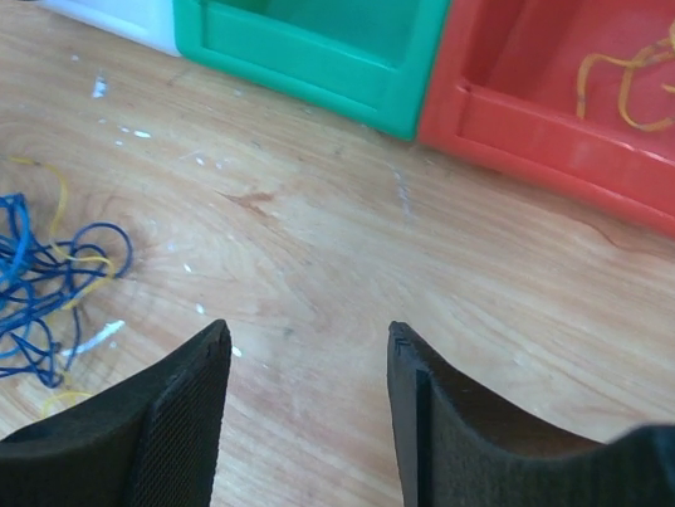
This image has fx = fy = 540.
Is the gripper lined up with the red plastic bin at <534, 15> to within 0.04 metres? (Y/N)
N

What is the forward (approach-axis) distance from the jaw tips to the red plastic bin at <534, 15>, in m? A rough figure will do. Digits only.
0.17

